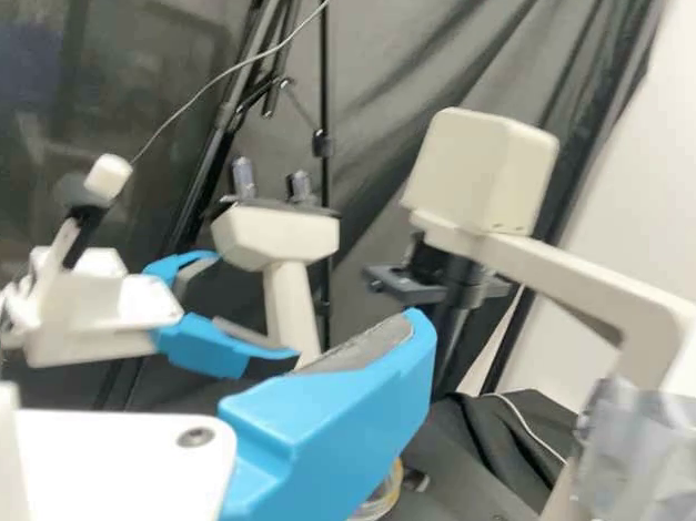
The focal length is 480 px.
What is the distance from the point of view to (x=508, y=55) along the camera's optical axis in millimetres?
1078

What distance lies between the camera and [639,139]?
37.71 inches

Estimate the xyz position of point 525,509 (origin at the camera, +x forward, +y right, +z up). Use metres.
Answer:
(0.377, 0.138, -0.193)

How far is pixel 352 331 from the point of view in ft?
4.146

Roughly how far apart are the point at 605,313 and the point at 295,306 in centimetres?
31.4

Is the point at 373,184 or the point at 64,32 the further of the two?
the point at 373,184

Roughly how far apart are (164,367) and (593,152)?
1.111 m

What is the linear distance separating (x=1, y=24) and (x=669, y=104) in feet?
3.761

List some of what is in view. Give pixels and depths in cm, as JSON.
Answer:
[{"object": "microscope eyepieces", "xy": [301, 189], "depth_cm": 53.6}, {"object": "petri dish", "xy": [381, 501], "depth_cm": 33.0}]

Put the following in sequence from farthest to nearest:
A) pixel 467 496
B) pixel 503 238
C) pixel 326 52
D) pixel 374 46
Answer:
pixel 374 46 > pixel 326 52 > pixel 467 496 > pixel 503 238

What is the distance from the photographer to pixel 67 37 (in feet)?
2.568

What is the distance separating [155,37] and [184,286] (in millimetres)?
591

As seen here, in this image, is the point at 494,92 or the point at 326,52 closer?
the point at 326,52

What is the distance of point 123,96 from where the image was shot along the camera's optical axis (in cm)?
85.8

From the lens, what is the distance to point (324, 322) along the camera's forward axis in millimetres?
844

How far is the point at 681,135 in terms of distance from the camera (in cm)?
90.4

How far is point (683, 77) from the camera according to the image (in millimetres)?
908

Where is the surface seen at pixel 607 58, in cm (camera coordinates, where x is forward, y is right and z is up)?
(101.0, 53.8, 42.0)
